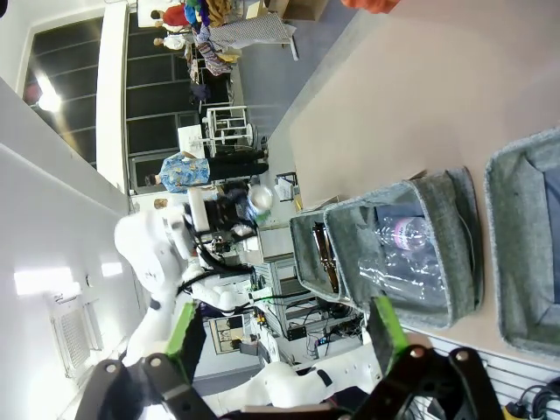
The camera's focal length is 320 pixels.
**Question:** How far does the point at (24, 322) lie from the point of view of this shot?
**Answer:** 171.0 cm.

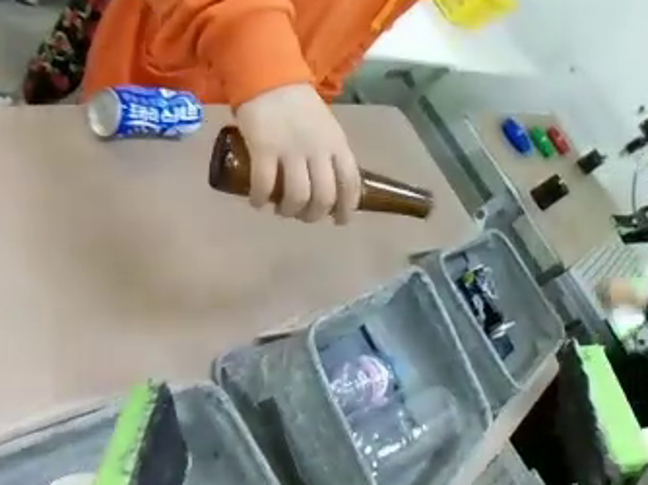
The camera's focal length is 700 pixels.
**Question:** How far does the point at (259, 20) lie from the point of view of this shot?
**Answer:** 56.5 cm.

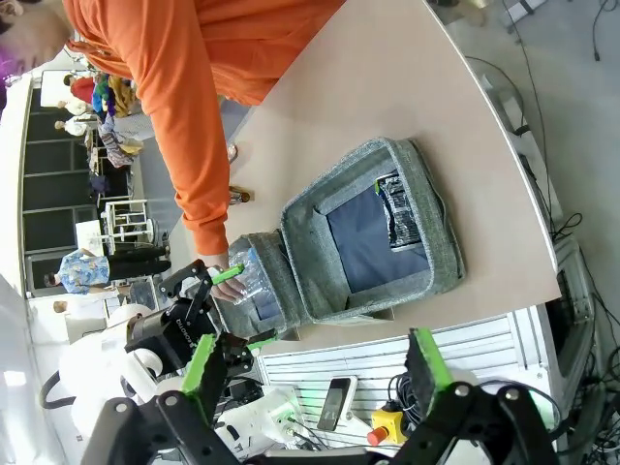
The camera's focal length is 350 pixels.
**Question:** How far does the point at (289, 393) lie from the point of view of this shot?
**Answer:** 111.1 cm.

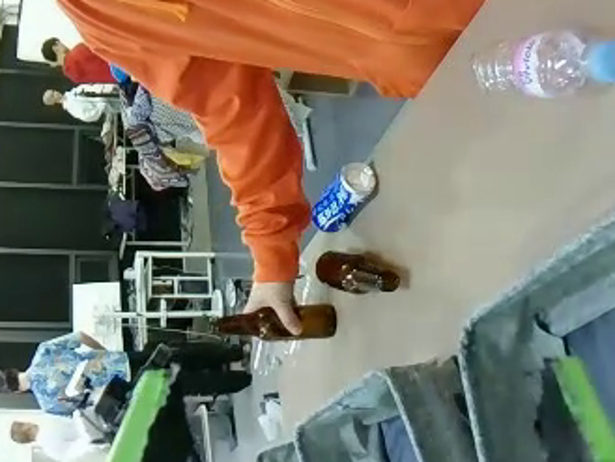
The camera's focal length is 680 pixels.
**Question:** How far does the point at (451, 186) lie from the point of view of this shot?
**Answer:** 71.3 cm.

